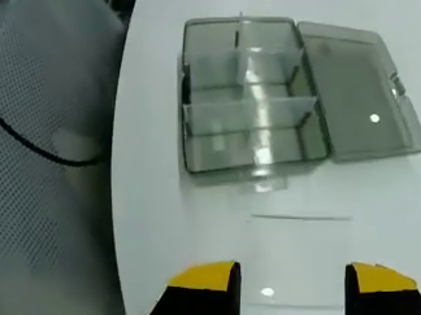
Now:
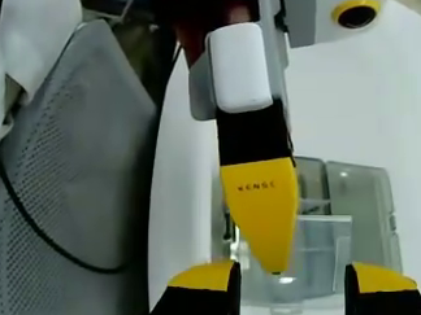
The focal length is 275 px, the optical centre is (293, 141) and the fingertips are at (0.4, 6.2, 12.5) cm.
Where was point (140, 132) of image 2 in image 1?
[107, 42]
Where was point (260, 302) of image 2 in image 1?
[238, 179]
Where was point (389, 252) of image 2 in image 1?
[400, 112]
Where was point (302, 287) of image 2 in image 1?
[289, 157]
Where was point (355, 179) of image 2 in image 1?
[341, 44]
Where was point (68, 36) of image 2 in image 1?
out of view
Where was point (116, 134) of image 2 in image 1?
[79, 37]
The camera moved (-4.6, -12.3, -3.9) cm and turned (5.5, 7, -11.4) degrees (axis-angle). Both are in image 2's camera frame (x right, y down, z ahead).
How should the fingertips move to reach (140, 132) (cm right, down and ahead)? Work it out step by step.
Match in image 1: (107, 42)
Lens distortion: too large to triangulate
Depth by eye ~ 27.7 cm
Right of the camera ~ -17.1 cm
Down from the camera ~ -1.0 cm
From the fingertips = (right, down, depth) - fingertips = (-17.1, -1.0, 27.7) - (0.4, 6.2, 12.5) = (-17.5, -7.2, 15.2) cm
Is that point where the fingertips would close? no
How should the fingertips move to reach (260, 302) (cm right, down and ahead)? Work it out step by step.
Match in image 1: (238, 179)
Lens distortion: too large to triangulate
Depth by eye ~ 22.6 cm
Right of the camera ~ -3.1 cm
Down from the camera ~ 15.2 cm
From the fingertips = (right, down, depth) - fingertips = (-3.1, 15.2, 22.6) - (0.4, 6.2, 12.5) = (-3.5, 9.0, 10.1) cm
Is that point where the fingertips would close? no
